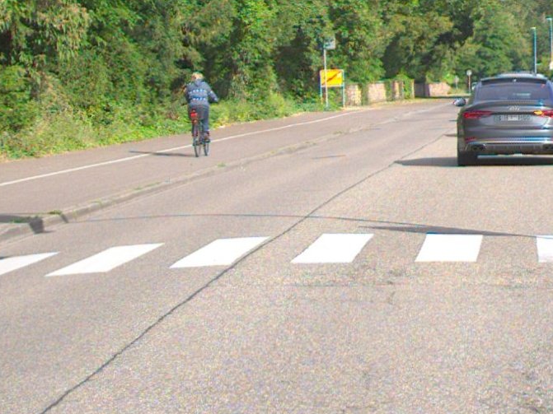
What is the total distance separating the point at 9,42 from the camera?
55723 mm

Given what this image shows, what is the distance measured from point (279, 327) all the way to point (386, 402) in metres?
4.40

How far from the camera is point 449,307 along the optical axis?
19374mm

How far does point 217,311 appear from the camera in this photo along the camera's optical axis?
63.4 feet

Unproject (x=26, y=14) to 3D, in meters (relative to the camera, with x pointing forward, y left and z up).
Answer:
(54.07, 4.77, 3.66)

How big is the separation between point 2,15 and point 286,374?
38437 mm

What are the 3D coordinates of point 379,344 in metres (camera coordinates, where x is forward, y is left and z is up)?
(16.49, -0.60, -0.80)

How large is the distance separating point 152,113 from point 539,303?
49.6m

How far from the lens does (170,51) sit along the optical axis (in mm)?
77361

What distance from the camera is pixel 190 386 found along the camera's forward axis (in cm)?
1445

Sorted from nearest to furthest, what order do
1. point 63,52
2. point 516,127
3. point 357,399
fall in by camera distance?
point 357,399 → point 516,127 → point 63,52

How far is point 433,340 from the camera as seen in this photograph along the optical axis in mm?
16849

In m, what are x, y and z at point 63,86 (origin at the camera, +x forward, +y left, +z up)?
(61.54, 4.64, 2.62)

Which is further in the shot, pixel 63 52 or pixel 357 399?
pixel 63 52

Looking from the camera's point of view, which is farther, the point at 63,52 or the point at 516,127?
the point at 63,52

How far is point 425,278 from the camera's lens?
22022 mm

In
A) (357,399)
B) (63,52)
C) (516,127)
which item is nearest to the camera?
(357,399)

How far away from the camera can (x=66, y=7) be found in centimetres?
6128

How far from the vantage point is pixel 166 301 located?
20734mm

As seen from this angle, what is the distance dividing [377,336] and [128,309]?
3307 mm

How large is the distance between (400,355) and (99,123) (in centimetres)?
4742

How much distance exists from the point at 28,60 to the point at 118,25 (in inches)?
98.3

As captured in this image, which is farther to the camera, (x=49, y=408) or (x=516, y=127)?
(x=516, y=127)
